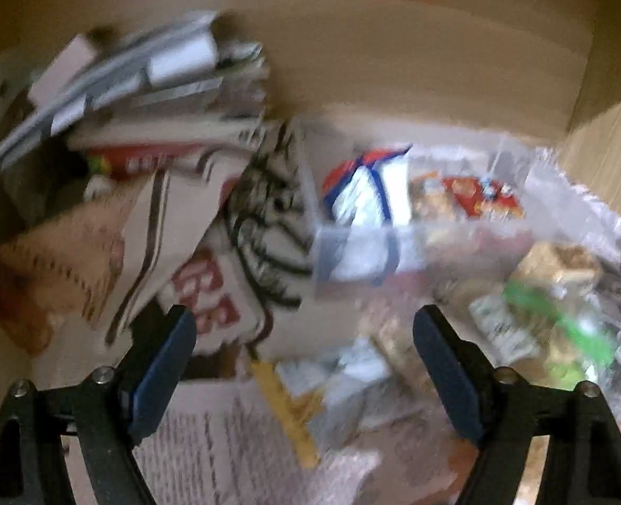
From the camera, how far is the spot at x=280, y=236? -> 0.264m, roughly.
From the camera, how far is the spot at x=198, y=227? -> 0.227m, roughly.
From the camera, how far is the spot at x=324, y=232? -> 0.178m, roughly.
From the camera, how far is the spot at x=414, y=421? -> 0.162m, roughly.
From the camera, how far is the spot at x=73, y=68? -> 0.179m, roughly.
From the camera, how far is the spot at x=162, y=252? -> 0.223m, roughly.
